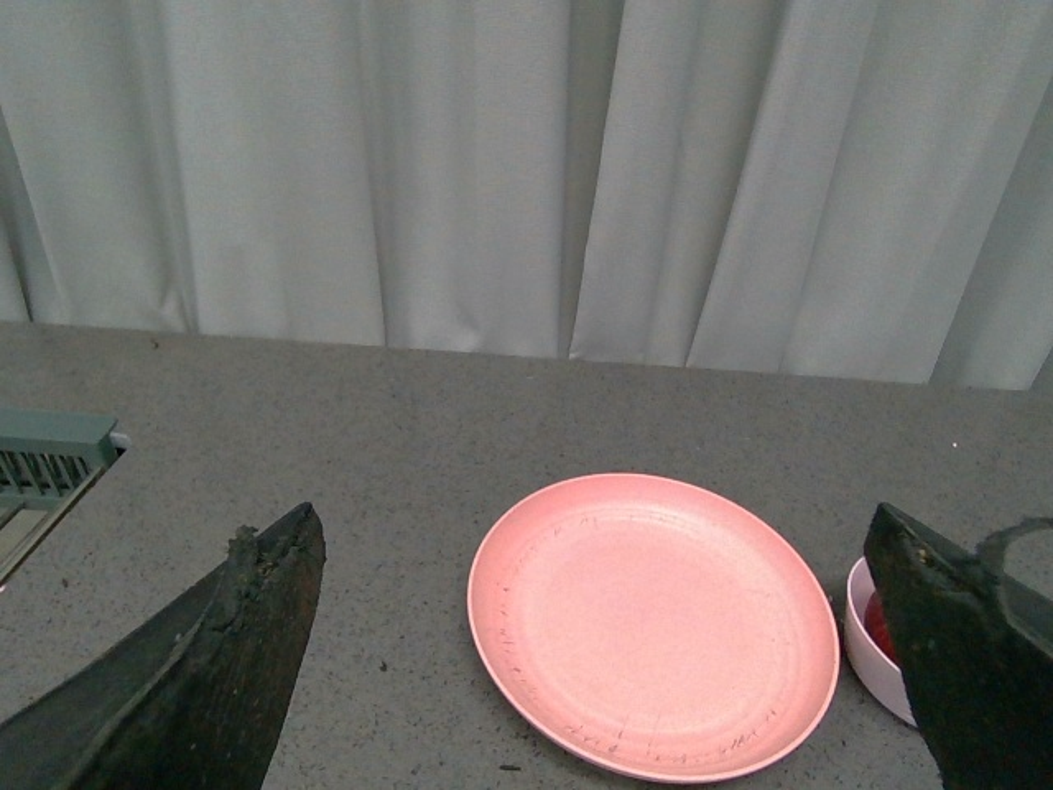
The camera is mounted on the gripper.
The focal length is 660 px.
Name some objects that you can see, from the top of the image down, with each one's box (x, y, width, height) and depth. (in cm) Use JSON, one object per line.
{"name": "white curtain", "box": [0, 0, 1053, 392], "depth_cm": 60.8}
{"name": "green dish rack", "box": [0, 408, 122, 176], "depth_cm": 56.4}
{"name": "pink plate", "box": [467, 474, 372, 309], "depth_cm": 41.7}

